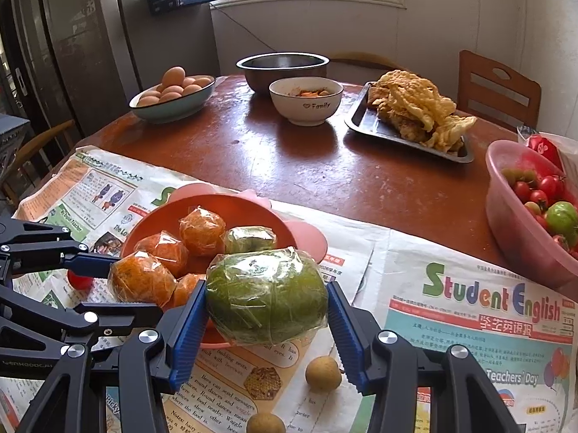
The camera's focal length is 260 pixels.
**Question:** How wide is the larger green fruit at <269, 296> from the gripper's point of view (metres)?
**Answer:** 0.050m wide.

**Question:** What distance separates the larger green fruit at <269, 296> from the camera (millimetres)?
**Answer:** Its depth is about 95mm.

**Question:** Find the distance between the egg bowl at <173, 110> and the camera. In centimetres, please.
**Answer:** The camera is 41.3cm from the egg bowl at <173, 110>.

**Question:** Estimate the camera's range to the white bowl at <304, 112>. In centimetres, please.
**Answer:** About 33.9cm.

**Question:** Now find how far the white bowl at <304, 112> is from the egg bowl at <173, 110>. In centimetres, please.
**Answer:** Roughly 23.9cm.

